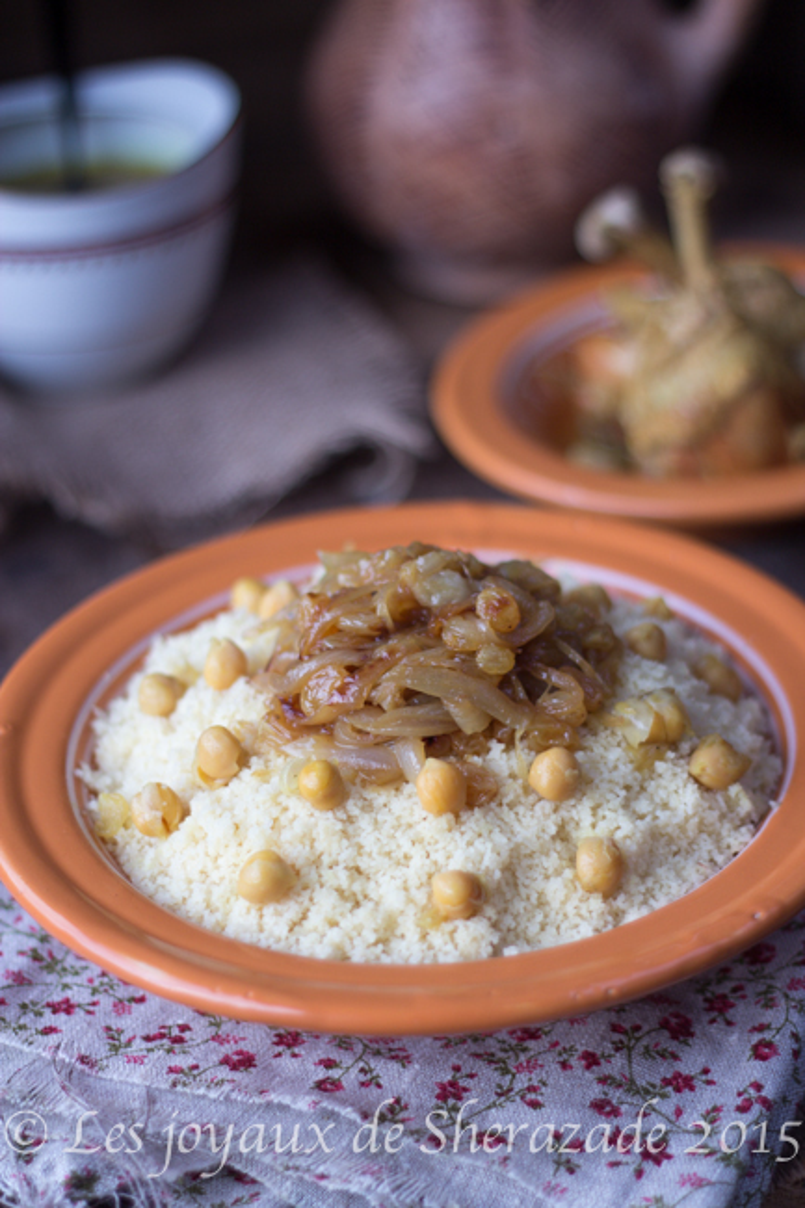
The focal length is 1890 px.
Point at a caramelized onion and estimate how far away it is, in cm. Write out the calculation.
Location: (432, 662)
Opposite edges: (253, 681), (618, 651)
Size in the image = √((618 - 253)² + (681 - 651)²) = 366 px
True size ≈ 9.0 cm
Depth = focal length × true size / size in the image = 1890 × 9.0 / 366 = 46.5 cm
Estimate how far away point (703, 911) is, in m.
0.425
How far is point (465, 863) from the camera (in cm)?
43.8
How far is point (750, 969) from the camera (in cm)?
46.1
